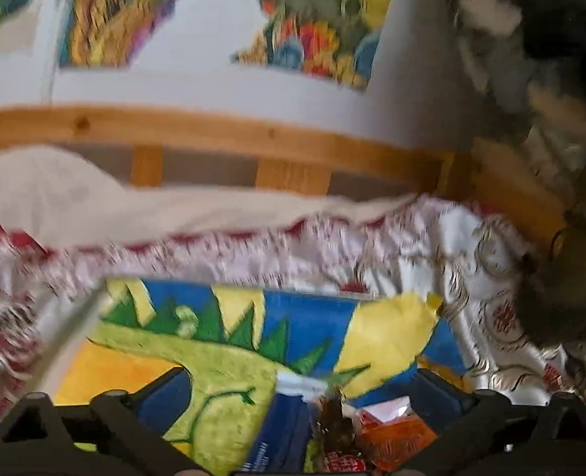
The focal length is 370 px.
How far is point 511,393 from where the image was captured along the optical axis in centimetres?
29.1

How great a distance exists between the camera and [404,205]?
542mm

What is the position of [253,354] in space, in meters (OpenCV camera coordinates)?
(-0.037, 0.106, 0.324)

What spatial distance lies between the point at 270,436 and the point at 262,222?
0.304m

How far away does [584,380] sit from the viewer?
241 mm

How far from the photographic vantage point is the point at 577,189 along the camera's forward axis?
27.4 centimetres

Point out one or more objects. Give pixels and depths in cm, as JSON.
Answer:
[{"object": "dinosaur picture box", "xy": [218, 336], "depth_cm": 34.0}, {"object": "dark blue packet", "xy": [281, 435], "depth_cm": 21.8}, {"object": "orange packet", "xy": [397, 440], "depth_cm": 19.8}, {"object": "wooden bed rail", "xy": [209, 129], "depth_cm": 51.1}, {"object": "cream sheet", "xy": [64, 197], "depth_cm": 43.1}, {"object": "brown wrapper", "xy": [335, 423], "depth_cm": 24.2}]

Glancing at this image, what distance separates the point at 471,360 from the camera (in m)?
0.318

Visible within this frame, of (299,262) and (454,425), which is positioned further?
(299,262)

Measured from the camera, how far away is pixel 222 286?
0.377m

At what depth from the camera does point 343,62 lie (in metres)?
0.576

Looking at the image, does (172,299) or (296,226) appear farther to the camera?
(296,226)

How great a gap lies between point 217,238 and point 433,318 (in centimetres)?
26.5

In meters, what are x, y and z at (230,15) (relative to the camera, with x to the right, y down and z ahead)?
(-0.099, -0.357, 0.504)

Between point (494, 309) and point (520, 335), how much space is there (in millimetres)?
52

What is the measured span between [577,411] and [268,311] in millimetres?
318

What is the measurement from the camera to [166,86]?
0.524 m
